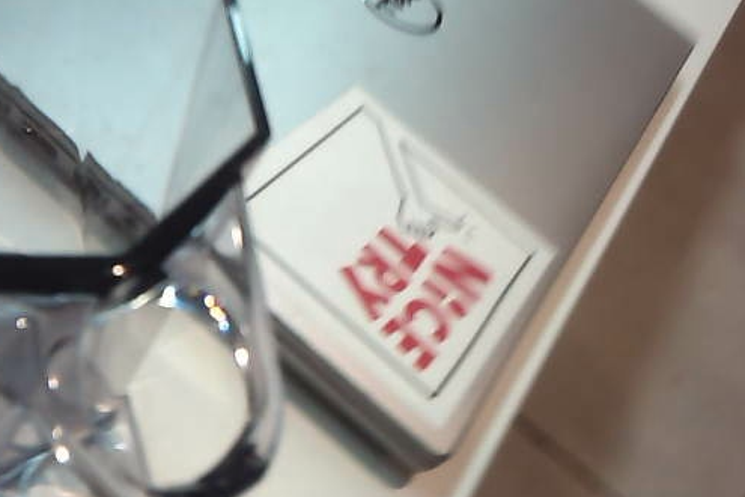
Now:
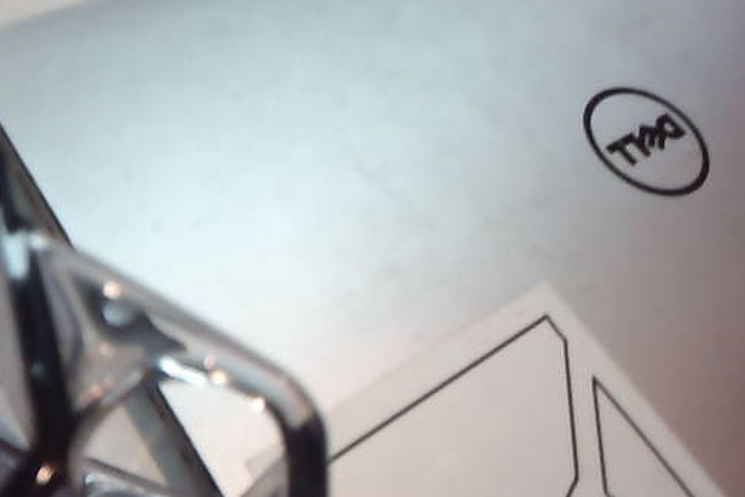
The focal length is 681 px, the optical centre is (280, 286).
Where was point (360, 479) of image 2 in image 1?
[271, 208]
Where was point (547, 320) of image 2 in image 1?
[363, 109]
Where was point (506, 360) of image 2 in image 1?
[344, 134]
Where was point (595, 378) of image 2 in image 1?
[400, 142]
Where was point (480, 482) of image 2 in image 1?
[346, 204]
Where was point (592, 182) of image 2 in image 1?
[370, 26]
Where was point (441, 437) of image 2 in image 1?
[315, 181]
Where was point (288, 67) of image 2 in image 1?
out of view
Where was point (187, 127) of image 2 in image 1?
out of view
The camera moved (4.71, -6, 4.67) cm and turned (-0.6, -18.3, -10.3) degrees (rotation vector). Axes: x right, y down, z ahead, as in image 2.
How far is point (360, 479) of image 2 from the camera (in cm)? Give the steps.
Match in image 1: (271, 208)
Lens distortion: small
Corrected for the turn = (271, 208) rotated by (0.6, 18.3, 10.3) degrees = (510, 216)
Parallax in y = 216 - 479 = -263 px
Pixels from centre = 216 - 286 = -70 px
Depth = (focal length * move down - pixels from centre * move ahead) / parallax = (681 * (-6) - (-70) * 4.67) / (-263) = (-4086 - (-326.9)) / (-263) = -3759.1 / (-263) = 14.3 cm
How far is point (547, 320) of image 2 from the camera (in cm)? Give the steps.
Match in image 1: (363, 109)
Lens distortion: small
Corrected for the turn = (363, 109) rotated by (0.6, 18.3, 10.3) degrees = (637, 123)
Parallax in y = 123 - 320 = -197 px
Pixels from centre = 123 - 286 = -163 px
Depth = (focal length * move down - pixels from centre * move ahead) / parallax = (681 * (-6) - (-163) * 4.67) / (-197) = (-4086 - (-761.21)) / (-197) = -3324.79 / (-197) = 16.9 cm
